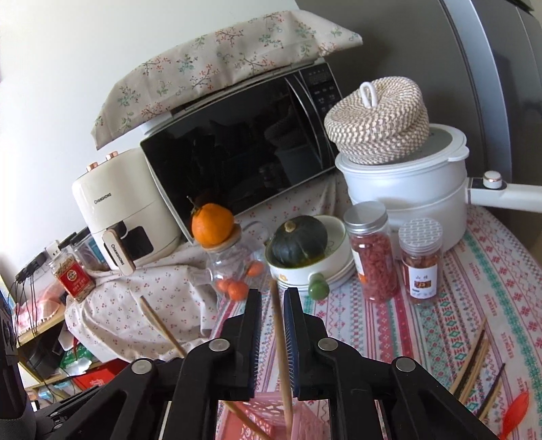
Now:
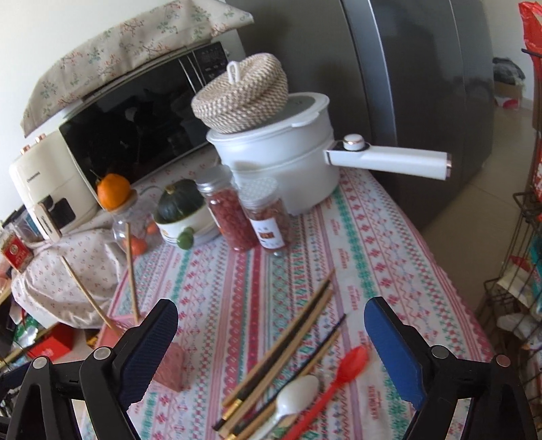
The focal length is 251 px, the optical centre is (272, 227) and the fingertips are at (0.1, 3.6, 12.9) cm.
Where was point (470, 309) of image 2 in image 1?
out of view
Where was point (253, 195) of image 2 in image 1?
[419, 238]
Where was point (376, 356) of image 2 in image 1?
[533, 399]
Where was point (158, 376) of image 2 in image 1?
out of view
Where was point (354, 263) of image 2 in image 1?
[502, 309]
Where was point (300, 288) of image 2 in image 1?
[456, 341]
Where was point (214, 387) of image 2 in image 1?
out of view
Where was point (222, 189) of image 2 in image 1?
[376, 230]
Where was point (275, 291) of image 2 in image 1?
[429, 347]
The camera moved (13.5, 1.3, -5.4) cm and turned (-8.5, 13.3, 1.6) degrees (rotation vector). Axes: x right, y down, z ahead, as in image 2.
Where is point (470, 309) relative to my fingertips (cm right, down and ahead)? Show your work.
In image 1: out of view, so can't triangulate
Depth ≈ 22.5 cm
Right of the camera ≈ 24.5 cm
Down from the camera ≈ 10.1 cm
Offset = (right, down, depth) − fingertips = (24.5, 10.1, 22.5) − (0.1, 3.6, 12.9) = (24.4, 6.5, 9.6) cm
Is that point where the fingertips would close? no
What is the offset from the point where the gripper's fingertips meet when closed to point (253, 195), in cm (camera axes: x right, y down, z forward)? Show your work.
In image 1: (419, 238)
Lens distortion: too large to triangulate
Depth ≈ 34.6 cm
Right of the camera = (x − centre x) × depth / focal length = (253 − 272) × 34.6 / 251 = -2.6 cm
Down from the camera = (y − centre y) × depth / focal length = (195 − 227) × 34.6 / 251 = -4.4 cm
Offset = (right, down, depth) − fingertips = (-2.6, -4.4, 34.6) − (0.1, 3.6, 12.9) = (-2.7, -8.0, 21.7) cm
Is that point where the fingertips would close? no
